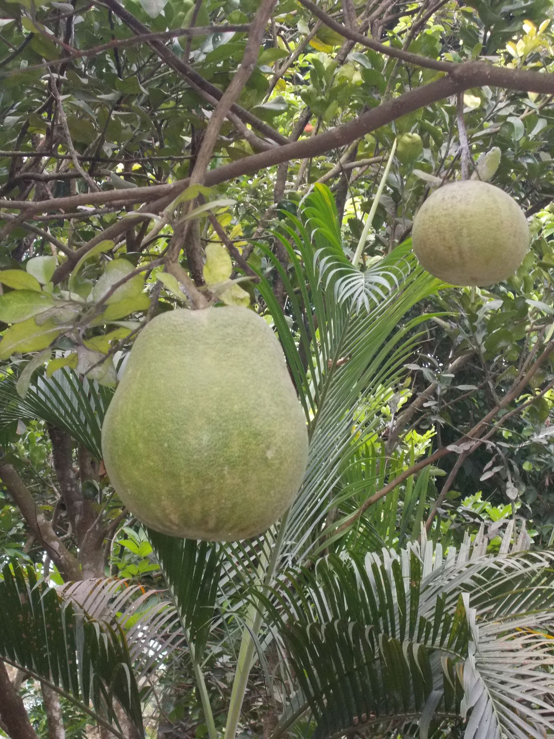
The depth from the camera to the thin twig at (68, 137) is 130 centimeters.
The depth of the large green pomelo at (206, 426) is 88 centimeters.
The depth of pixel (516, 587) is 142 centimeters.
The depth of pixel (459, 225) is 106 centimeters.
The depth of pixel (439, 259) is 108 centimeters.
